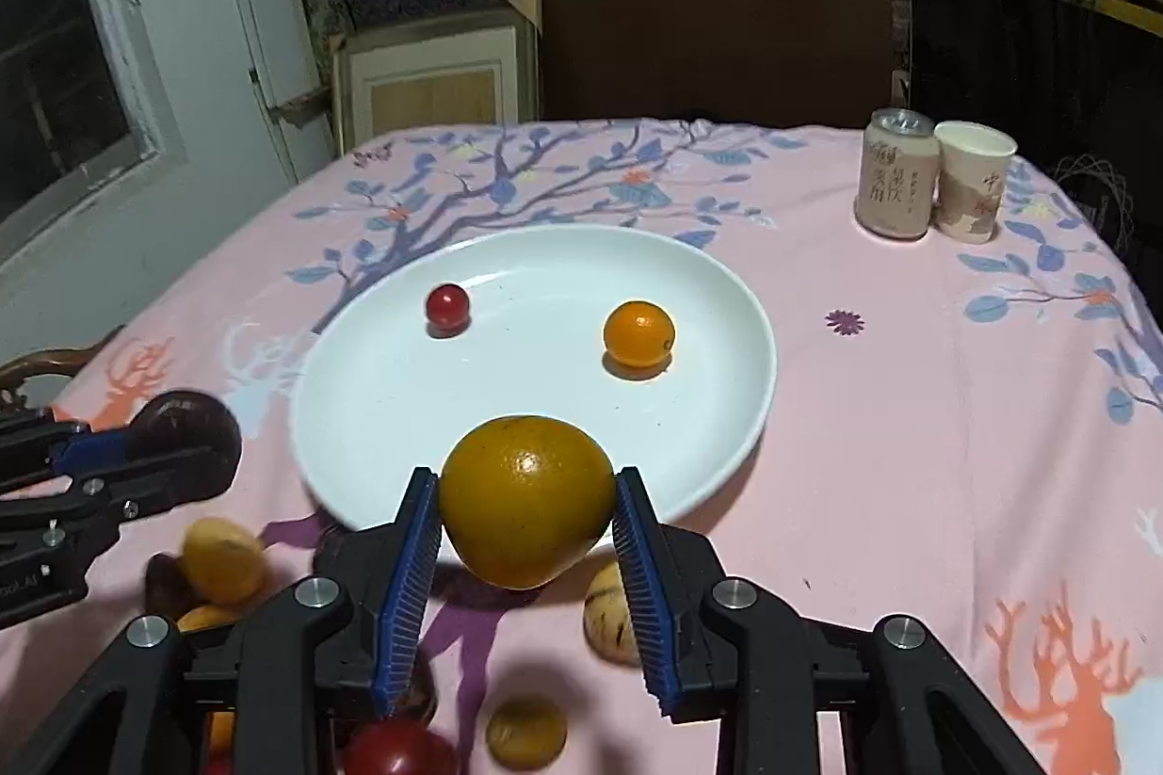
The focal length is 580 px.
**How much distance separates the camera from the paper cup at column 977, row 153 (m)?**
0.320 m.

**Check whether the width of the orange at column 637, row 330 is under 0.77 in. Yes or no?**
No.

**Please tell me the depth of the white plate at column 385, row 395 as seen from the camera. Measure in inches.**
13.0 in.

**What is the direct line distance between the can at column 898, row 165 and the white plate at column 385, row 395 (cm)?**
39.1 cm.

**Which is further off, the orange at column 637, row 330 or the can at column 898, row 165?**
The can.

